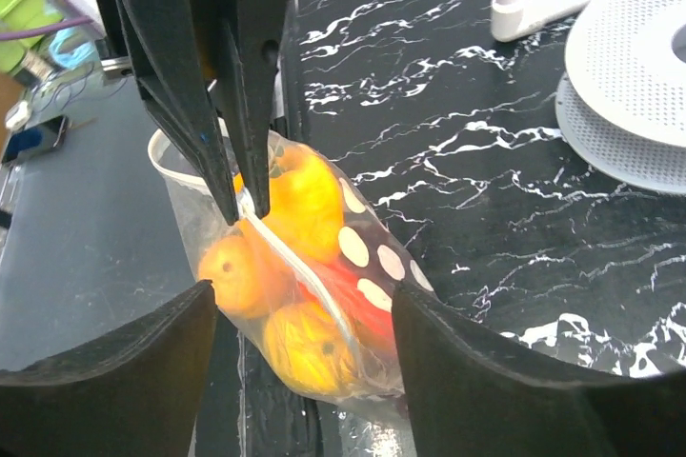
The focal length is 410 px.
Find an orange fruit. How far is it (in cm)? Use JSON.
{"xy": [306, 351], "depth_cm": 24.0}
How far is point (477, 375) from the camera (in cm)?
7.4
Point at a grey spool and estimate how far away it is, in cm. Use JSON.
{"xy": [659, 167], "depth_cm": 34.8}
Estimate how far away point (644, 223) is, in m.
0.338
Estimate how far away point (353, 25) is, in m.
0.567
